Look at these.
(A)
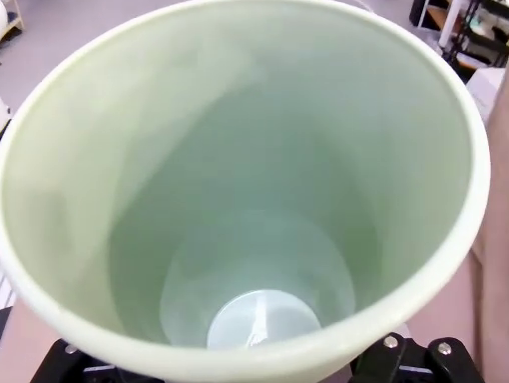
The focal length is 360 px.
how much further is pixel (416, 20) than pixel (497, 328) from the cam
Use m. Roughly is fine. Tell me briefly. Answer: I'd say 2.3m.
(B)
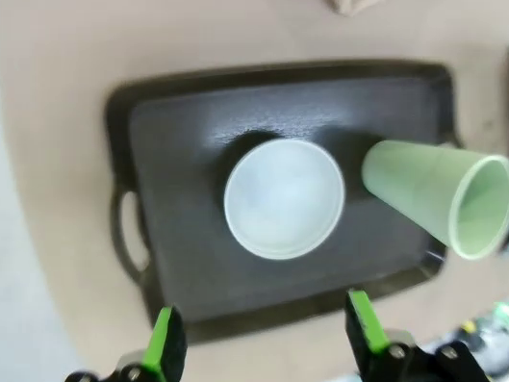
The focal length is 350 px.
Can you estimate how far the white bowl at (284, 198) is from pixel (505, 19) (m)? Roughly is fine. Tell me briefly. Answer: approx 0.5m
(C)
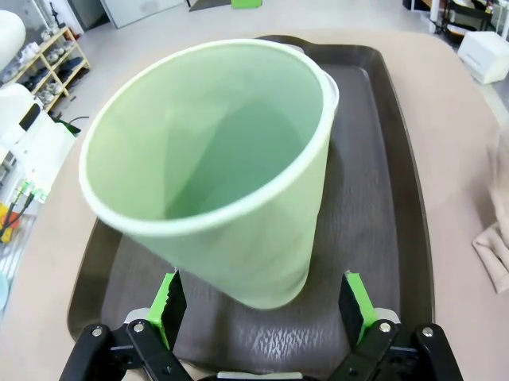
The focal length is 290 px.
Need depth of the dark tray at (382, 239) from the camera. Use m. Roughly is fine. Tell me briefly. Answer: That's 0.2m.
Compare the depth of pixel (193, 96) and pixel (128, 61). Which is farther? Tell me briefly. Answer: Pixel (128, 61).
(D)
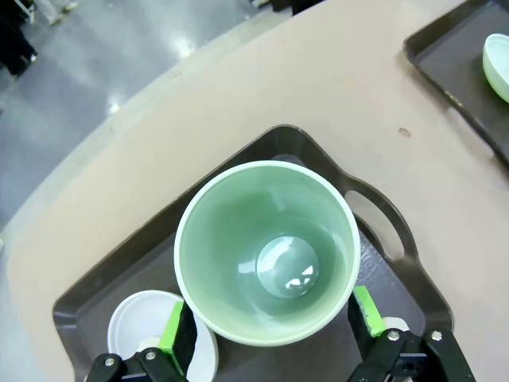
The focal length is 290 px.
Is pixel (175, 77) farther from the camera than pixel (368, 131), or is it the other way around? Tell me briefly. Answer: Pixel (175, 77) is further.
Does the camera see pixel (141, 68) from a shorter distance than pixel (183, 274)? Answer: no
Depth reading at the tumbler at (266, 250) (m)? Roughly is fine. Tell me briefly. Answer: 0.2m or so.
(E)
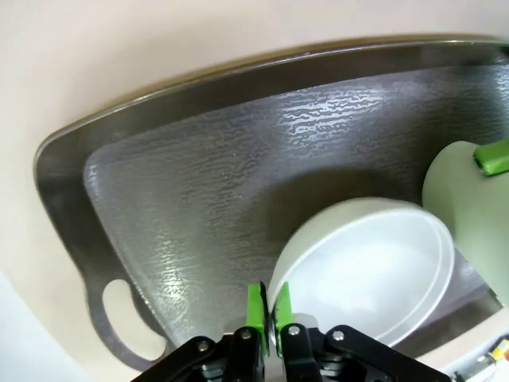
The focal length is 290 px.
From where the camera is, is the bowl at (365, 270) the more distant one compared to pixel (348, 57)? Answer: yes
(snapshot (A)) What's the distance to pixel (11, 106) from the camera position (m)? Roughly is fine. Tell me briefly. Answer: Around 1.8m.
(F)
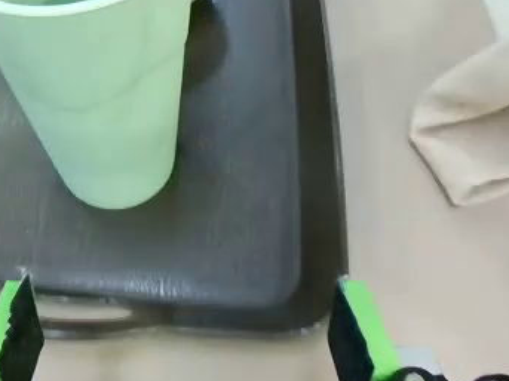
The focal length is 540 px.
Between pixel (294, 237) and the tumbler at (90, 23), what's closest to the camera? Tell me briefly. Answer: It looks like the tumbler at (90, 23) is nearer.
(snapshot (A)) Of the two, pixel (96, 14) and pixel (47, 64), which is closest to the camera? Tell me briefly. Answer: The nearer one is pixel (47, 64).
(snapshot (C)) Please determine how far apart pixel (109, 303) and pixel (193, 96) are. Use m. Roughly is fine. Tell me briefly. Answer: 0.2m or so.
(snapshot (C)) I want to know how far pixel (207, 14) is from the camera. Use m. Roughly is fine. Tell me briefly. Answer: Estimated at 2.7m.
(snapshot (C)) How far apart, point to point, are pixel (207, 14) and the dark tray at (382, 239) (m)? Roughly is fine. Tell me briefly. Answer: It comes to 3.3m.
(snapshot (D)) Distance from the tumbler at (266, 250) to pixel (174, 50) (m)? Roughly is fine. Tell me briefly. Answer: Close to 1.7m.
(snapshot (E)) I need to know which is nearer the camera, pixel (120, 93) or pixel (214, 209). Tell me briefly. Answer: Pixel (120, 93) is nearer.
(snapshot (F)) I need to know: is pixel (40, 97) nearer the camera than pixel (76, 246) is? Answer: yes
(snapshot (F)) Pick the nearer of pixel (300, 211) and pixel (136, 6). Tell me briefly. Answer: The nearer one is pixel (136, 6).
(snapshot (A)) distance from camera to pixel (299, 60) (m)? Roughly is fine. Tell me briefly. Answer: It's roughly 0.1m from the lens.
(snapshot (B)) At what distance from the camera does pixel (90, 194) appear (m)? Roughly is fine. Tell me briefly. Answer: Approximately 0.3m.
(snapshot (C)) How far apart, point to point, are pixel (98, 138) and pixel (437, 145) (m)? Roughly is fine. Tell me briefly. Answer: Estimated: 0.3m.
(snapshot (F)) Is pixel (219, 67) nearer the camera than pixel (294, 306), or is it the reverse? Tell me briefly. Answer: Pixel (294, 306), I think.
